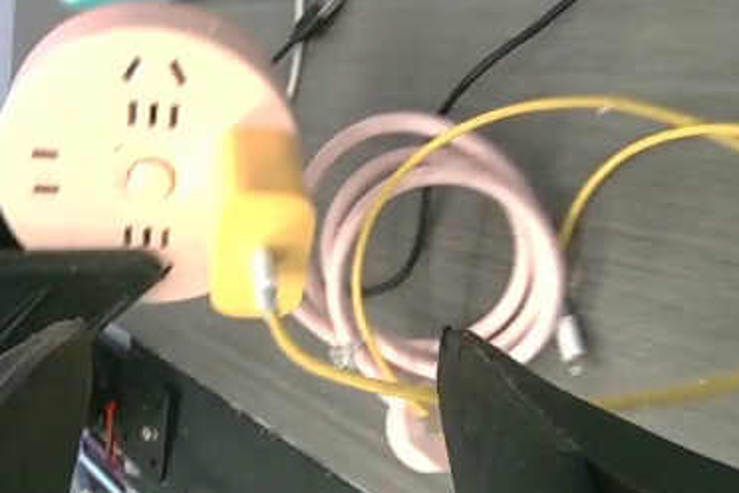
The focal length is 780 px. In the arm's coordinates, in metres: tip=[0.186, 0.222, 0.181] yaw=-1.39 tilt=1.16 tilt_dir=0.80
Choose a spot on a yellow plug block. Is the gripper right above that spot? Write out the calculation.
Yellow plug block: pixel (263, 201)
Spot straight below the gripper: (680, 298)
Error right in the image ~ -0.052 m
Error up in the image ~ 0.029 m
Image right, in the arm's axes = (cos(yaw), sin(yaw)) = (cos(-1.39), sin(-1.39)) = (0.180, -0.984)
Image up, in the arm's axes = (-sin(yaw), cos(yaw)) = (0.984, 0.180)
Move = error right * image right + error up * image up = -0.052 * (0.180, -0.984) + 0.029 * (0.984, 0.180) = (0.019, 0.056) m
Goal = tip + move = (0.186, 0.222) + (0.019, 0.056) = (0.205, 0.278) m
Distance to move = sqrt(0.019**2 + 0.056**2) = 0.059 m
Lined up (within 0.02 m)? 0.059 >= 0.02, so no
